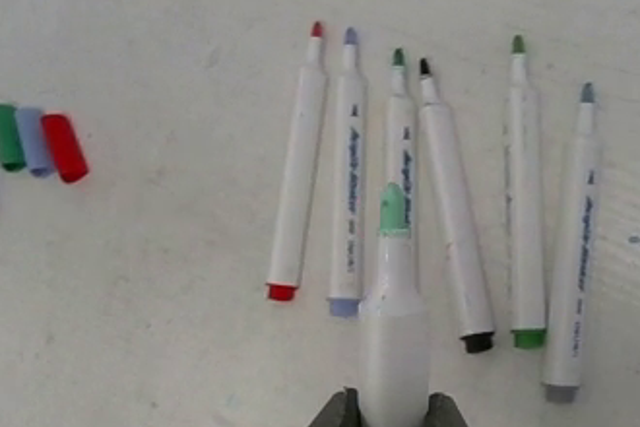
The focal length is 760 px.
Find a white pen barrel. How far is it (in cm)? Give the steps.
Pixel: (313, 82)
Endpoints: (283, 286), (315, 67)
Apparent size = √((315 − 283)² + (286 − 67)²) = 221 px
Physical size ≈ 8.7 cm
Distance from the camera = focal length × physical size ÷ apparent size = 760 × 8.7 ÷ 221 = 29.9 cm
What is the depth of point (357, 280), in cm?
29.6
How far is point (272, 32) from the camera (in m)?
0.315
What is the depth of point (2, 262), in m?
0.366
